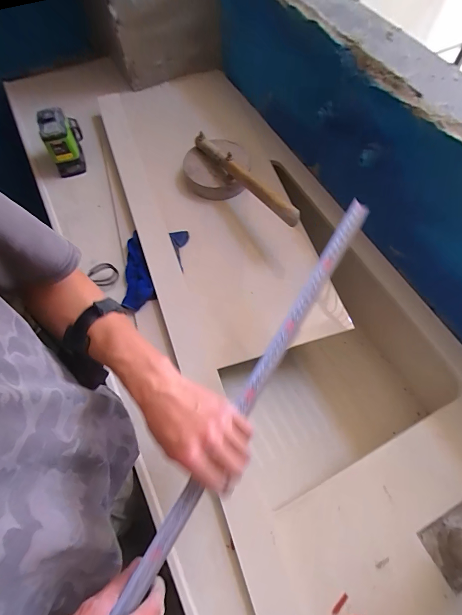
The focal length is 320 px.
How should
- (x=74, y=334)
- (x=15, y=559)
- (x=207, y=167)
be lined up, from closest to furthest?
(x=15, y=559) → (x=74, y=334) → (x=207, y=167)

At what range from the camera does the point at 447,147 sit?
0.491 m

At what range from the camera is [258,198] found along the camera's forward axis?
681 mm

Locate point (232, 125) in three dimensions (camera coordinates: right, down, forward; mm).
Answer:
(3, -557, 995)

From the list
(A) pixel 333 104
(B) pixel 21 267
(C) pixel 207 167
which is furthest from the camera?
(C) pixel 207 167

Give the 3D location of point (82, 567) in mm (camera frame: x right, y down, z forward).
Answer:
(-166, 290, 362)

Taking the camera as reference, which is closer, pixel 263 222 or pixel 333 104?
pixel 333 104

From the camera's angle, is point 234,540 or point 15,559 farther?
point 234,540

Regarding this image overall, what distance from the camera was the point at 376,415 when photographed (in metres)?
0.785

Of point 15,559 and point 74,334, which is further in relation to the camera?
point 74,334

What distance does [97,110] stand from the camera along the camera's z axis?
35.80 inches

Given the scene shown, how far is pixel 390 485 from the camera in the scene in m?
0.510

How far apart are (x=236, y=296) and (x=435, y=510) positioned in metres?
0.605

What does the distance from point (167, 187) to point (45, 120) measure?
317 mm

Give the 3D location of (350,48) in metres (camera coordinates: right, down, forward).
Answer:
(0.221, -0.481, 0.601)

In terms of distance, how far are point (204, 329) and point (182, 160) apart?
1.464 feet

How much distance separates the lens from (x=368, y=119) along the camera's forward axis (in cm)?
60.5

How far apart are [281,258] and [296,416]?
371 mm

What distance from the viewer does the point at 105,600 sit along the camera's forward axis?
1.096 feet

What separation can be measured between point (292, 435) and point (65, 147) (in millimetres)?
823

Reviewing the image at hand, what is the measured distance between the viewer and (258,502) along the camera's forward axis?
512 millimetres

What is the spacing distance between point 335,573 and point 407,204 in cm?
62.9

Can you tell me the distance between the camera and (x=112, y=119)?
88.7cm
